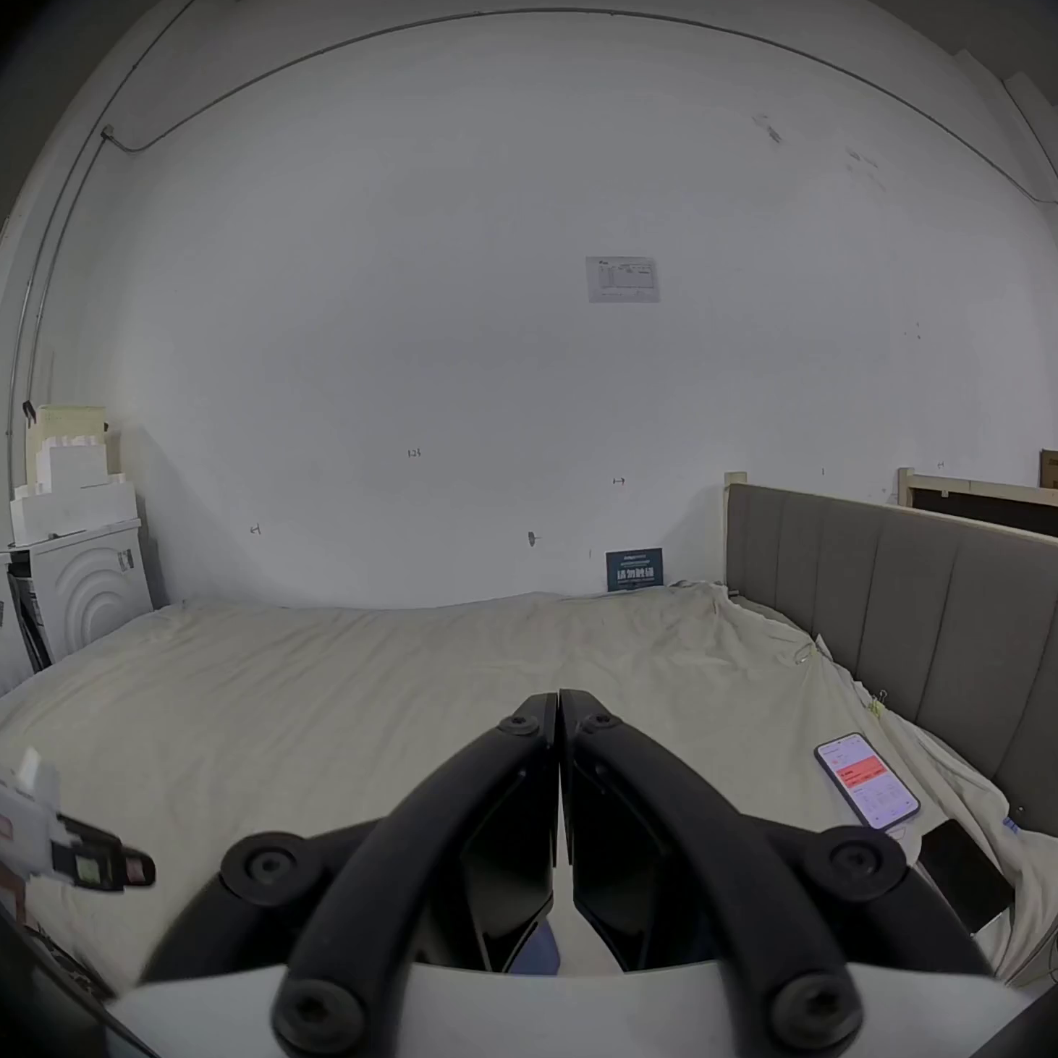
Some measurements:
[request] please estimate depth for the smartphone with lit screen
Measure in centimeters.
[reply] 31 centimetres
